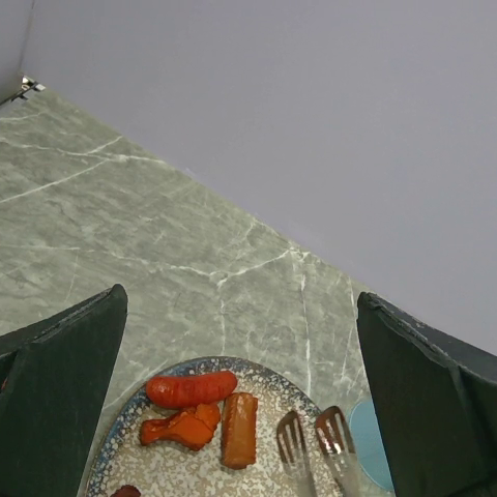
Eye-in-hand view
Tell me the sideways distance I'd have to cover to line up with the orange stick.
1.0 centimetres to the left
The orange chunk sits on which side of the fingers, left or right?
Left
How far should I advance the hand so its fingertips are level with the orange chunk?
Approximately 2.1 centimetres
